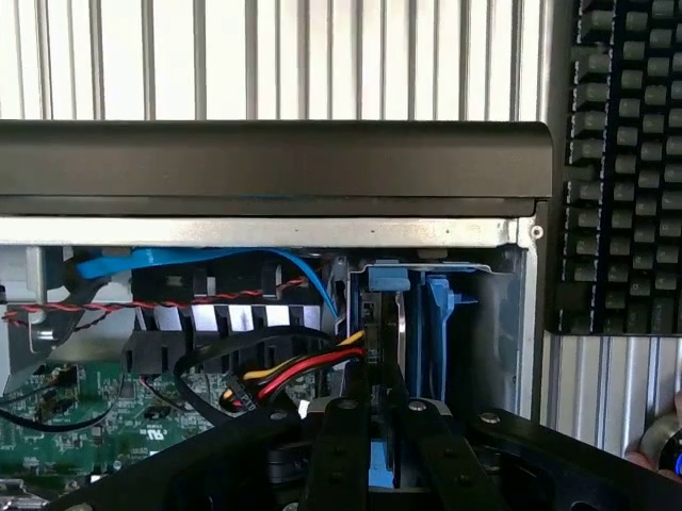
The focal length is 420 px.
**Estimate the camera's range to the disk near (382,330).**
I'd say 178mm.

**Estimate the camera's range to the surface at (410,410).**
I'd say 107mm.

**Estimate the camera's range to the surface at (153,258).**
I'd say 166mm.

**Estimate the camera's range to the surface at (167,316).**
I'd say 235mm.

**Estimate the camera's range to the surface at (395,112).**
I'd say 326mm.

